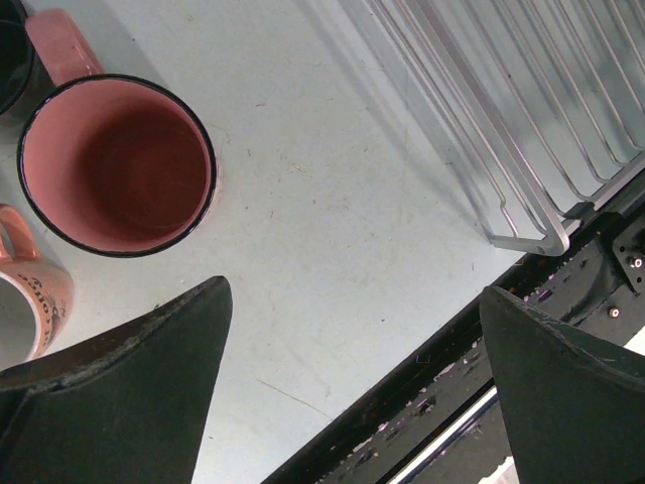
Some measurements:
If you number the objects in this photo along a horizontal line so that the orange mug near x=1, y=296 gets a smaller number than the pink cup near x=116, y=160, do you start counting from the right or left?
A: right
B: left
B: left
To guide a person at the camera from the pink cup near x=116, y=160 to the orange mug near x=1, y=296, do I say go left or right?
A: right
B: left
B: left
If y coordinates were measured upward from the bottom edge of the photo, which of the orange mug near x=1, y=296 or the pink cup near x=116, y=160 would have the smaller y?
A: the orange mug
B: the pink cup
A: the orange mug
